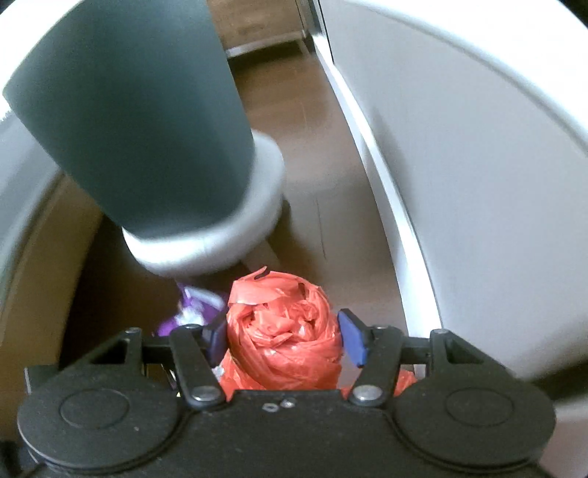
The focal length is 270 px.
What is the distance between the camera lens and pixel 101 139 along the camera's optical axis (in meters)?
0.190

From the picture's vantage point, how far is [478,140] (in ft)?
0.393

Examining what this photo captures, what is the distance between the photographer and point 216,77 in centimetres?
23.4

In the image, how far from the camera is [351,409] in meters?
0.051

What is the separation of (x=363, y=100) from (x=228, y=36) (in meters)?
0.869

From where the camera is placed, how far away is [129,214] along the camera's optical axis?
281mm

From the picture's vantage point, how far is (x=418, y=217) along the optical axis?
28.5 cm

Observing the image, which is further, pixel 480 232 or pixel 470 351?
pixel 480 232

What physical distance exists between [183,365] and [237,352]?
4.8 centimetres

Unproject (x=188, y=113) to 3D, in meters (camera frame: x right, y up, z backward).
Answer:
(-0.086, 0.117, -0.203)

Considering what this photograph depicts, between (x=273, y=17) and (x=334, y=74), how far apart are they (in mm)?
537

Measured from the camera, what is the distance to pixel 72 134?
0.582ft

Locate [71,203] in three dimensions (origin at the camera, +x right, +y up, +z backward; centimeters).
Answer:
(-35.6, 7.5, -34.1)

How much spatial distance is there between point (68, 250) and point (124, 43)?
0.337 meters

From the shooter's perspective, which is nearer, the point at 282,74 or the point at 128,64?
the point at 128,64

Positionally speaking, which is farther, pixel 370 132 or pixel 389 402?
pixel 370 132

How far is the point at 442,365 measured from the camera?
6.4cm
